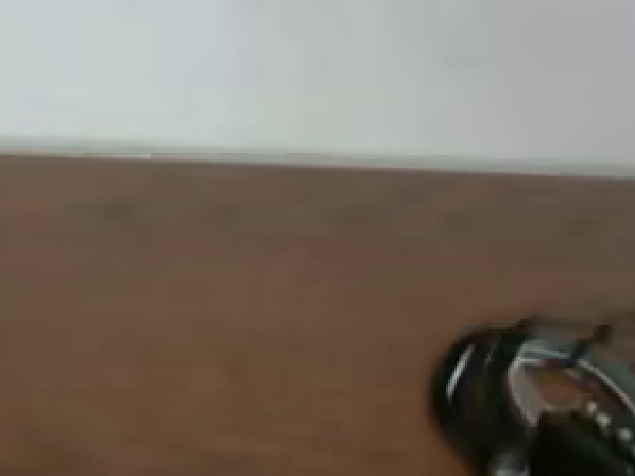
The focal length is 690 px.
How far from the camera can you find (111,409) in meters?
0.374

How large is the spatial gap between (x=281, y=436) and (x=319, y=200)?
27.0 centimetres

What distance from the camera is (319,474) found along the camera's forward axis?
0.363 metres

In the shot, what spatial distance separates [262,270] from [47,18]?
0.283 meters

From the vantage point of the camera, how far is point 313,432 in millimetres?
386

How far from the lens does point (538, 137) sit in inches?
27.66

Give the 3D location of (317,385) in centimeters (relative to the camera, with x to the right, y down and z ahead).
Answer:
(-0.2, 8.7, 41.7)

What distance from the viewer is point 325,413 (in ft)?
1.312

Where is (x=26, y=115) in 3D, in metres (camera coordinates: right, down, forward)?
(-0.263, -0.110, 0.591)

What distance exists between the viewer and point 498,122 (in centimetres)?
68.5

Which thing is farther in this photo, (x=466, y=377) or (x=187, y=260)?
(x=187, y=260)

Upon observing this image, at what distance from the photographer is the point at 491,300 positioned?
0.523m

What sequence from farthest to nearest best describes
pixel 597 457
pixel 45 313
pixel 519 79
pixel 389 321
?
pixel 519 79 → pixel 389 321 → pixel 45 313 → pixel 597 457

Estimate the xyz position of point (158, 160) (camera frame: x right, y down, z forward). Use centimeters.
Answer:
(-15.1, -7.3, 63.4)

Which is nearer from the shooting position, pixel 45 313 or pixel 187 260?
pixel 45 313

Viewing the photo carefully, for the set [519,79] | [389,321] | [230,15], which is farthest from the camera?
[519,79]

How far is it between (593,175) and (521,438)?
1.377ft

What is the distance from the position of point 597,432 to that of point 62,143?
1.948ft

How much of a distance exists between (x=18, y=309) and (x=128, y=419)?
11.9 centimetres

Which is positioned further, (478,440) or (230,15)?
(230,15)

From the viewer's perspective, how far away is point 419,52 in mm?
630

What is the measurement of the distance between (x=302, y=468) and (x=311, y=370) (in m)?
0.074

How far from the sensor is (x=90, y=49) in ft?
1.872
